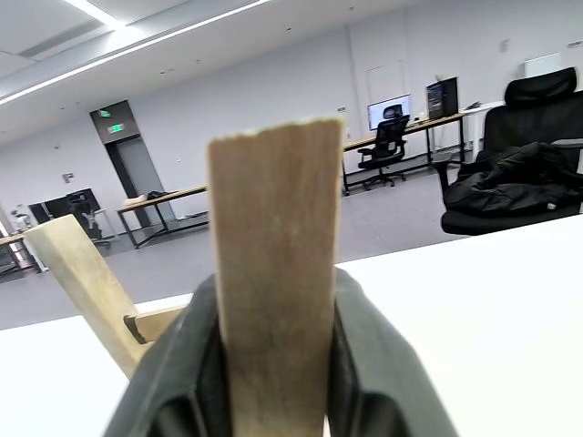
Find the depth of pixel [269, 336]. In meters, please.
Pixel [269, 336] has a depth from the camera of 0.061 m.
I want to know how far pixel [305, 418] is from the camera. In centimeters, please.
From where the picture was taken, pixel [305, 418] is about 6.8 cm away.
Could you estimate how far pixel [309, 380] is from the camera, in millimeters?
Pixel [309, 380] is at a depth of 64 mm.
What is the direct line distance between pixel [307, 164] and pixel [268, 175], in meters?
distance from pixel [307, 164] to pixel [268, 175] is roughly 0.008 m
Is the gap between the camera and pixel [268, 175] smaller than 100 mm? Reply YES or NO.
YES
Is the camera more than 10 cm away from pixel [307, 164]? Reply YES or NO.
NO
